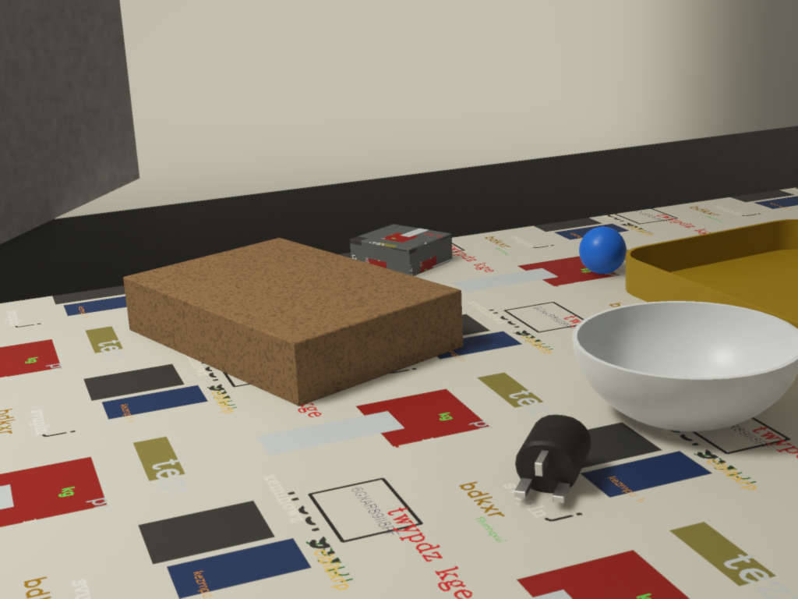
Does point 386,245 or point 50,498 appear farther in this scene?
point 386,245

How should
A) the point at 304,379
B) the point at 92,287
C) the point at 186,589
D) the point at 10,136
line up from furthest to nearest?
the point at 10,136 > the point at 92,287 > the point at 304,379 > the point at 186,589

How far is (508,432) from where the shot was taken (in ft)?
2.538

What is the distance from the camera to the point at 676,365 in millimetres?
836

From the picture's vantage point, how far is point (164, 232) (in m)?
5.023

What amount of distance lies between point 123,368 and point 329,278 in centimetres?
17.4

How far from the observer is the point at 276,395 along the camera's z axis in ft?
2.780

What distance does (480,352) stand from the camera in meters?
0.915

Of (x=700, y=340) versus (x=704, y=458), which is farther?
(x=700, y=340)

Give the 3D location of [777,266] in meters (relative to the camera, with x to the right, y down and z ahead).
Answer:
(0.342, -0.030, 1.081)

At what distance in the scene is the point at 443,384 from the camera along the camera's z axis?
2.806 feet

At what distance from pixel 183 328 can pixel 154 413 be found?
0.375ft

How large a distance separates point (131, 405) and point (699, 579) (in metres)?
0.425

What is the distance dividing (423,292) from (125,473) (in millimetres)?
276

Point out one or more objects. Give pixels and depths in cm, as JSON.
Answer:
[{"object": "box", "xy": [403, 249], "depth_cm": 110.3}, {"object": "ball", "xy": [602, 249], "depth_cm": 106.8}]

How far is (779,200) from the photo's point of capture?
4.338 ft

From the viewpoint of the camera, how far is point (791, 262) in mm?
1090

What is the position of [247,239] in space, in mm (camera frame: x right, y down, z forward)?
(-616, -242, 4854)
